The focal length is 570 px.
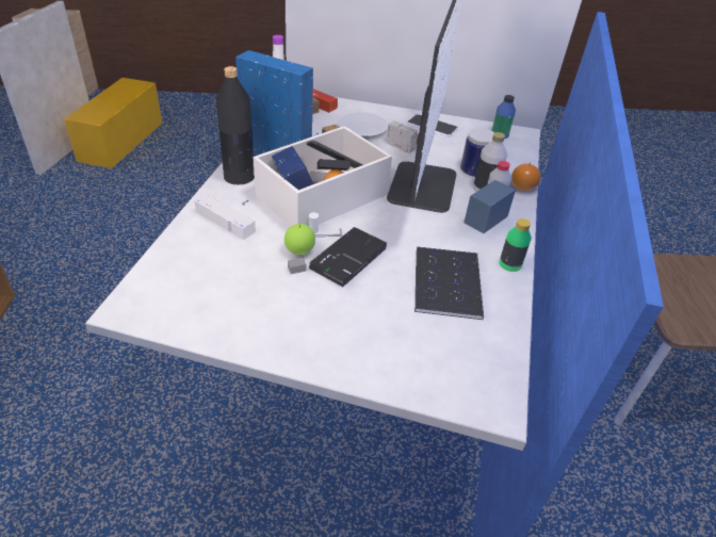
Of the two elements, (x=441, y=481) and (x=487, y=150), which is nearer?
(x=487, y=150)

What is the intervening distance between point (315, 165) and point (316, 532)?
1.104 metres

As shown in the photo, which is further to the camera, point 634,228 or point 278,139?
point 278,139

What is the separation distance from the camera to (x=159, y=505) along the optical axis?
175.5 cm

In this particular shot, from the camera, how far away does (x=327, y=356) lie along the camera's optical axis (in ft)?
3.717

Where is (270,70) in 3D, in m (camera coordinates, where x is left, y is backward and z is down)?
(0.227, -1.455, -0.510)

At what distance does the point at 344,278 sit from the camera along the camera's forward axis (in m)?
1.275

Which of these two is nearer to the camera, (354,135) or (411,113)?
(354,135)

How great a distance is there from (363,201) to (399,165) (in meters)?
0.219

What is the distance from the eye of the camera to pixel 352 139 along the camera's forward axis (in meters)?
1.588

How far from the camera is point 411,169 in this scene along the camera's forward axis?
1660mm

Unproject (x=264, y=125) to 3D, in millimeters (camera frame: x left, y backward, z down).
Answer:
(259, -1569, -399)

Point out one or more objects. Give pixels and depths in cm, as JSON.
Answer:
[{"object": "box", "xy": [489, 206], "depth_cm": 141.5}, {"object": "bottle", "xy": [516, 246], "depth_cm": 131.7}]

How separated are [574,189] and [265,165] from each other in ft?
2.478

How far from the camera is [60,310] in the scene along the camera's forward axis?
2.332 meters

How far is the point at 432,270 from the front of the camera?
4.374 feet

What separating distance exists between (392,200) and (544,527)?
1132 millimetres

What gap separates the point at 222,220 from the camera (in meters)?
1.400
